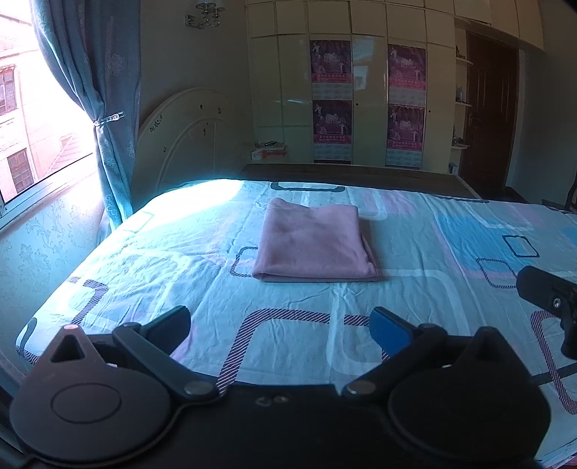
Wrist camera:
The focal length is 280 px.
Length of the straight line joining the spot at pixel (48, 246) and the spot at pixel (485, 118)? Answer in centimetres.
401.7 cm.

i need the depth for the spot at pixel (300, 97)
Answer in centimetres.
248.0 cm.

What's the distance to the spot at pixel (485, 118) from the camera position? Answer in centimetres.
254.1 cm.

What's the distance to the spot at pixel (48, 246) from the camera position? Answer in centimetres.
66.6 cm.

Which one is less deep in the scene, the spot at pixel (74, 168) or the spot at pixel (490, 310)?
The spot at pixel (490, 310).

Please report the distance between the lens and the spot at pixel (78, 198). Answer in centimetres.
80.1 cm.

